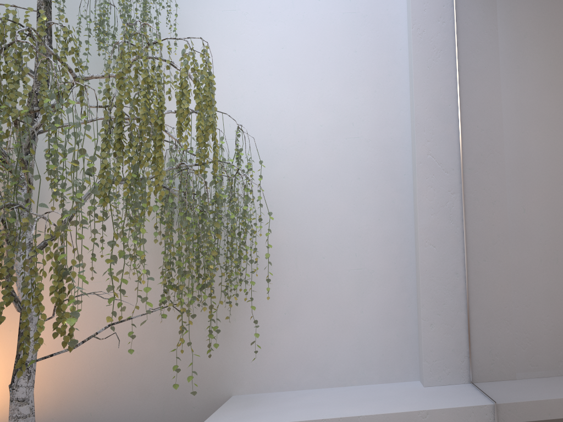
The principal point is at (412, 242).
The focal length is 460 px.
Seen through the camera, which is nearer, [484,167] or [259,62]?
[484,167]

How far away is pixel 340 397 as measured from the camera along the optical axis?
8.72 ft

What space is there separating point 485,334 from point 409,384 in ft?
2.27

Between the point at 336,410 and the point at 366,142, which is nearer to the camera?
the point at 336,410

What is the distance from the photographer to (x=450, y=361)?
2.84 meters

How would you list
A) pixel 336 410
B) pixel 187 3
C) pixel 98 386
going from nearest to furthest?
1. pixel 336 410
2. pixel 98 386
3. pixel 187 3

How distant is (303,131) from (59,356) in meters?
1.99

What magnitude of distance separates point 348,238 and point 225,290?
2.64ft

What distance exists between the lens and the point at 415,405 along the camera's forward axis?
7.85ft

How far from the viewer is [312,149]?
3.04 meters

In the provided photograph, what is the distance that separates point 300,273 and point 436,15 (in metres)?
1.89

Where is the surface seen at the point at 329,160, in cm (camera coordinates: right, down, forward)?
(-56, -54, 305)

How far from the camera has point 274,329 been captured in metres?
2.91

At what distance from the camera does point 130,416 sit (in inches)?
109

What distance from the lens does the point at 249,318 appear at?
2899mm

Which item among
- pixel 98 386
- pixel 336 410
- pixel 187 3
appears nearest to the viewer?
pixel 336 410

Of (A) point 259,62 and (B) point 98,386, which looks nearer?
(B) point 98,386

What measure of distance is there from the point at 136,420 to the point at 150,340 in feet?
1.56

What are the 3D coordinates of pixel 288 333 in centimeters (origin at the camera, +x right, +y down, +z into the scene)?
(-76, 58, 292)

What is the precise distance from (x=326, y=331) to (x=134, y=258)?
134 cm

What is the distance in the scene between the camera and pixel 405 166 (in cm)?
311

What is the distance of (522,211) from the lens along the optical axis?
6.27ft

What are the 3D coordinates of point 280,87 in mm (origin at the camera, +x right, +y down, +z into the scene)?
(-889, -1023, 3057)
